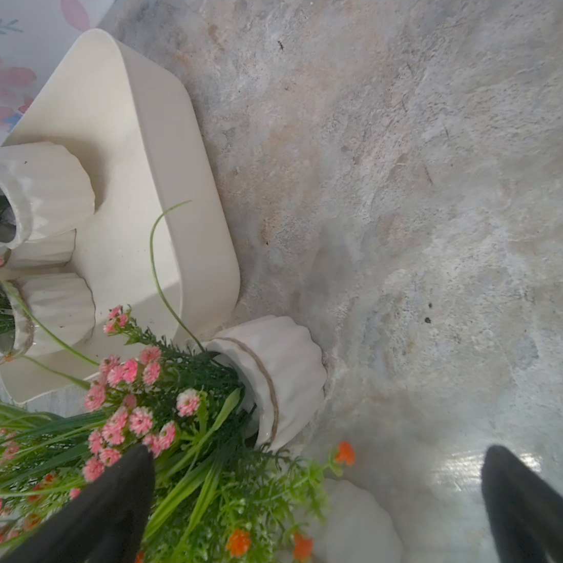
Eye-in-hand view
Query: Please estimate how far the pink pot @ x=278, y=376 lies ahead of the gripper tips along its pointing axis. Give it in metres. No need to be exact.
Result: 0.12 metres
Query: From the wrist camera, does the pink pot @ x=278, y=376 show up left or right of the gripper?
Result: left
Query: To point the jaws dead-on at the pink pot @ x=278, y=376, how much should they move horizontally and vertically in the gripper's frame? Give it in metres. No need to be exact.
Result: 0.03 metres to the left; 0.09 metres down
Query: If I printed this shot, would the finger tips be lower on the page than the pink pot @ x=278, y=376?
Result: yes
